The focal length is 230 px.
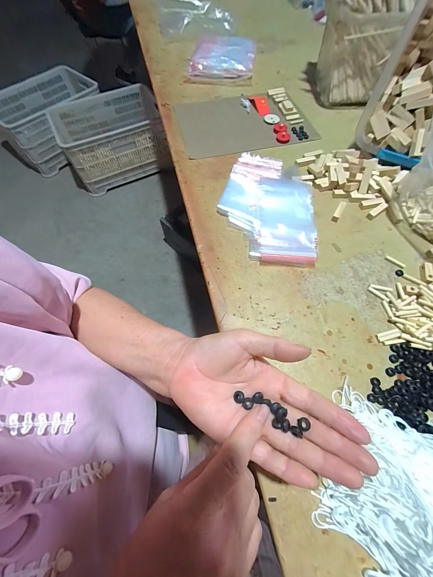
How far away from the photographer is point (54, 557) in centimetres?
16.8

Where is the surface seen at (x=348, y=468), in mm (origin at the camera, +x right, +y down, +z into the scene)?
(94, 128, 163)

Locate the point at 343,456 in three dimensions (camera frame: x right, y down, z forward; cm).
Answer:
(9.3, 12.3, 16.9)

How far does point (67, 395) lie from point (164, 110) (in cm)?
59.1

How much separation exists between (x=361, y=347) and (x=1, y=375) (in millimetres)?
362

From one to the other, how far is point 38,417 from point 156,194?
4.795 ft

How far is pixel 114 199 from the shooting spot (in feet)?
4.718

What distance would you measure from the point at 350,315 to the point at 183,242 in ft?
2.935

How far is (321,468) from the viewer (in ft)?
0.556

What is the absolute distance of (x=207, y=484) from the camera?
157mm

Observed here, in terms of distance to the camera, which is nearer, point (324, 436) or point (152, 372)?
point (324, 436)

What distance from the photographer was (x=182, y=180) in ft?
1.408

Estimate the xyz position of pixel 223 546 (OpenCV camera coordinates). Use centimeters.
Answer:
(0.5, 16.4, 14.7)

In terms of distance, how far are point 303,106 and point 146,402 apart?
728 mm

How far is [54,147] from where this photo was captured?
4.425 feet

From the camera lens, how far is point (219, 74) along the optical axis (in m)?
0.587

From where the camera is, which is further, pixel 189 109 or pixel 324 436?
pixel 189 109

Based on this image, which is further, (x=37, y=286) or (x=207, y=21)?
(x=207, y=21)

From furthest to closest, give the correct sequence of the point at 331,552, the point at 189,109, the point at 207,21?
the point at 207,21, the point at 189,109, the point at 331,552

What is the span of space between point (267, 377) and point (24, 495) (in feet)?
0.609

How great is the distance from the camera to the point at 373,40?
461 mm

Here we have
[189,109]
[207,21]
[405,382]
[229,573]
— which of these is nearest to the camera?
[229,573]

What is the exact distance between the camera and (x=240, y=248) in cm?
35.9
